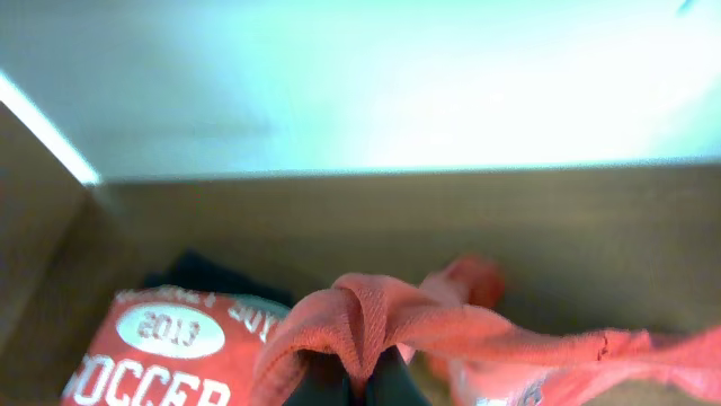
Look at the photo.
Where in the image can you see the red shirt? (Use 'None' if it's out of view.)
(158, 355)
